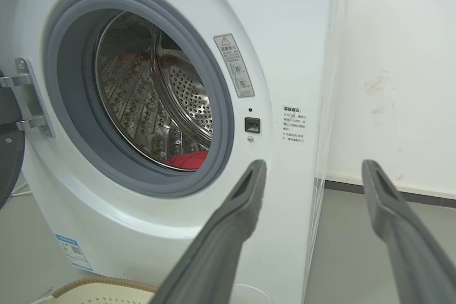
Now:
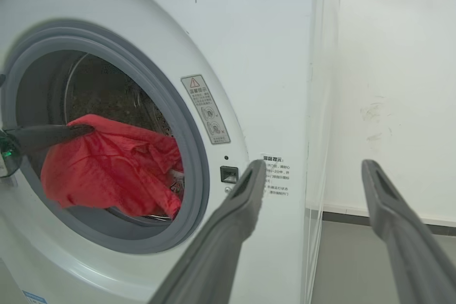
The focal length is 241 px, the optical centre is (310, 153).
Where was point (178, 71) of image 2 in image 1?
[211, 30]
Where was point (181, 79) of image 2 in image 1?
[214, 37]
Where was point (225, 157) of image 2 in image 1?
[249, 109]
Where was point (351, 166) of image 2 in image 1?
[353, 138]
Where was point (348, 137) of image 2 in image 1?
[352, 109]
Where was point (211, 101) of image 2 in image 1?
[240, 58]
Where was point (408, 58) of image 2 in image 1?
[414, 33]
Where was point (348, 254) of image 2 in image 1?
[346, 218]
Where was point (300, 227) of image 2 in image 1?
[311, 170]
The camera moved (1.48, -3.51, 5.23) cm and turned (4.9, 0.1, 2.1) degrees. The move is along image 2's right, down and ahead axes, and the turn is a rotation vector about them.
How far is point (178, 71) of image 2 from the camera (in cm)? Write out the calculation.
Match in image 1: (211, 30)
Lens distortion: small
Without the rotation = (211, 30) rotated by (-4.9, -0.1, -2.1) degrees = (210, 58)
Parallax in x = 210 - 178 = 32 px
Pixels from centre = 210 - 310 = -100 px
Depth = (focal length · move right - pixels from centre · move ahead) / parallax = (241 · 1.48 - (-100) · 5.23) / 32 = (356.68 - (-523)) / 32 = 879.68 / 32 = 27.5 cm
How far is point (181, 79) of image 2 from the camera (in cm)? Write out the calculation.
Match in image 1: (214, 37)
Lens distortion: small
Without the rotation = (214, 37) rotated by (-4.9, -0.1, -2.1) degrees = (213, 65)
Parallax in x = 213 - 181 = 32 px
Pixels from centre = 213 - 310 = -97 px
Depth = (focal length · move right - pixels from centre · move ahead) / parallax = (241 · 1.48 - (-97) · 5.23) / 32 = (356.68 - (-507.31)) / 32 = 863.99 / 32 = 27.0 cm
